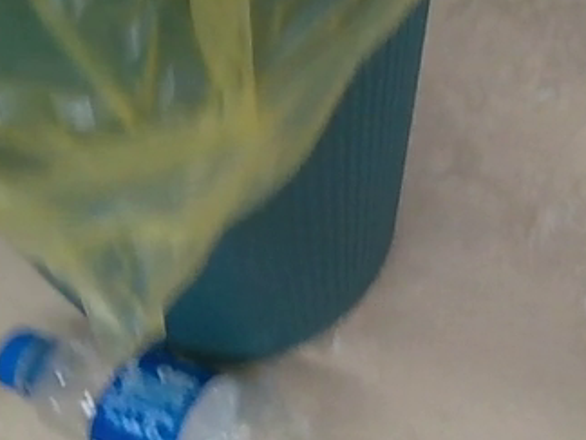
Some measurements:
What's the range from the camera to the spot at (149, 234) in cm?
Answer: 18.1 cm
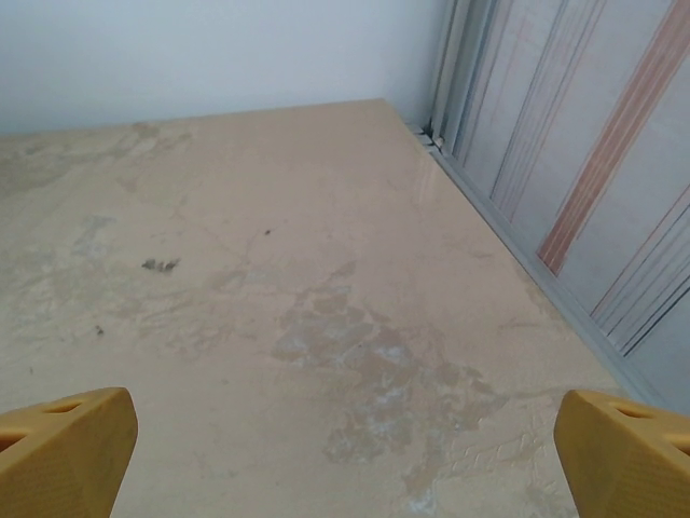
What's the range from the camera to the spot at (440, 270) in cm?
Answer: 38.4 cm
